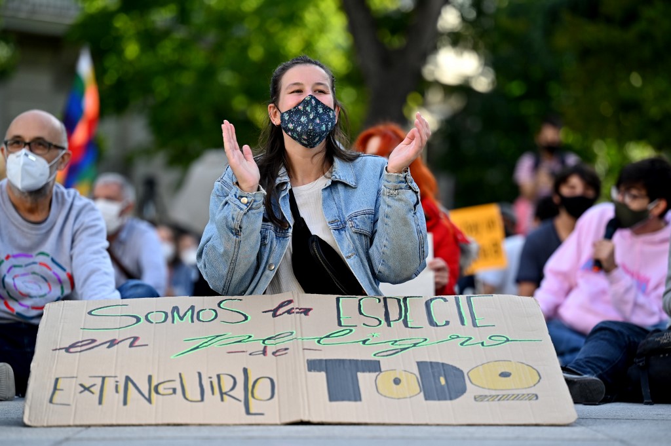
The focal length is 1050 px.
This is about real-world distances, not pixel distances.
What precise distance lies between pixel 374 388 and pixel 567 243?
2.95 metres

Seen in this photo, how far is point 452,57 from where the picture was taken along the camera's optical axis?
77.0 ft

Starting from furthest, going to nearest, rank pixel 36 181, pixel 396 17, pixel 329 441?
1. pixel 396 17
2. pixel 36 181
3. pixel 329 441

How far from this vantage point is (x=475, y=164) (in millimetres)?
19375

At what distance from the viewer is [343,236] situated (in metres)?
4.46

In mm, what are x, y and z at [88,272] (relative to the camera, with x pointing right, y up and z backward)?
(-1216, -245, -5176)

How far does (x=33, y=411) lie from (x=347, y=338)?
3.94ft

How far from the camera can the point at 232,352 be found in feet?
13.2

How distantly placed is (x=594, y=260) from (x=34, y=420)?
3526mm

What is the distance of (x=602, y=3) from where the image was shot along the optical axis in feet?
41.5

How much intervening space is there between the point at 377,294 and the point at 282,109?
896 millimetres

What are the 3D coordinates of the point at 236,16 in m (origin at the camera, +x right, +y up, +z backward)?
(-1.67, 3.49, -17.77)

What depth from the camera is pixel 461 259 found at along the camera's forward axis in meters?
6.29

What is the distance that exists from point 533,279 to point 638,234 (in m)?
1.37

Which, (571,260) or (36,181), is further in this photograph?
(571,260)

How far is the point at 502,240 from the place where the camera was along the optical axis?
9156 mm

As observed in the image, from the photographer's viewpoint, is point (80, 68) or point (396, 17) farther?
point (396, 17)

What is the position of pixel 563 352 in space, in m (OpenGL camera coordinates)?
(1.30, -0.74, -6.03)

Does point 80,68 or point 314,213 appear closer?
point 314,213

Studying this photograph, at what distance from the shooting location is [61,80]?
2403cm

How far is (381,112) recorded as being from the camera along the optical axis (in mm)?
13094

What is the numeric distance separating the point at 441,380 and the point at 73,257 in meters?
2.21

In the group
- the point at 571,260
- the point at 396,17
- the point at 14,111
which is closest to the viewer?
the point at 571,260
